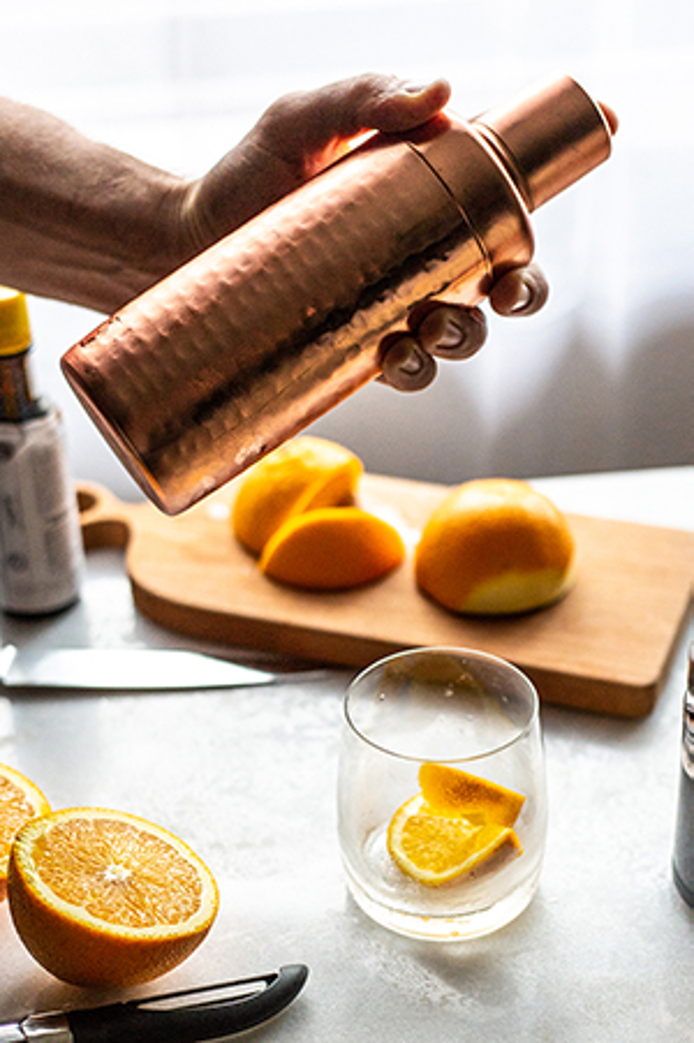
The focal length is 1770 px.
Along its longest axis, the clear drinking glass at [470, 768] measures 0.11 m.
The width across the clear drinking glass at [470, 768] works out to 0.08 m.
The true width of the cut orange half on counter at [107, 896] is 0.07 m.
